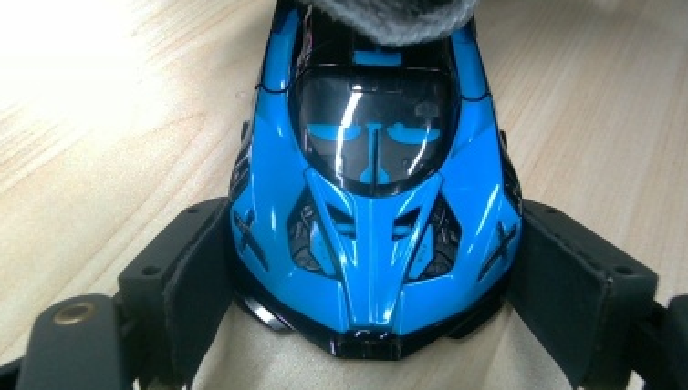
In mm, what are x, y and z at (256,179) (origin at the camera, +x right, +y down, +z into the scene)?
(-18, -3, 83)

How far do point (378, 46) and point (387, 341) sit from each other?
6.6 centimetres

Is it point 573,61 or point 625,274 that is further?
point 573,61

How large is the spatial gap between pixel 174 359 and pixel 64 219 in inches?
2.96

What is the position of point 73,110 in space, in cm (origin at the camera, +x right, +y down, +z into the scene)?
(-9.3, -2.9, 13.2)

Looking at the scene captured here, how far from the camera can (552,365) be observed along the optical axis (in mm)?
97

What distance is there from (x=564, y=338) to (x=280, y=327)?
0.196 ft

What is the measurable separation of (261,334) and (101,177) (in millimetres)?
71

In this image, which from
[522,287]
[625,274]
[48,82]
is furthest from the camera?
[48,82]

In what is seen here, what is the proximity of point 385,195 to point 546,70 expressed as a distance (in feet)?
0.352

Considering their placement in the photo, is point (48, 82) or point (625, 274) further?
point (48, 82)

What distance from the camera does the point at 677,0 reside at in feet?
0.583

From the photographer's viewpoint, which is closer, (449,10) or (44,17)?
(449,10)

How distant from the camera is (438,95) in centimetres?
9.2

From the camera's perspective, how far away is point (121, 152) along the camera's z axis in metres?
0.124

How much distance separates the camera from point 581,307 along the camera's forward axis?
67mm

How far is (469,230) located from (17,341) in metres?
0.110

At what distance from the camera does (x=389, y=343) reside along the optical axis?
75 mm

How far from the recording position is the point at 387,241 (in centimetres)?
7.9

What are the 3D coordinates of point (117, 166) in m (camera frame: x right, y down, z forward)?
(-0.071, -0.009, 0.121)

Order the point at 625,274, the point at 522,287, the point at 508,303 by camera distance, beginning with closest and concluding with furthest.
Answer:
the point at 625,274, the point at 522,287, the point at 508,303

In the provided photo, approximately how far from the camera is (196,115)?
0.133 meters

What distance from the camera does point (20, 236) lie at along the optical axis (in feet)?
0.353
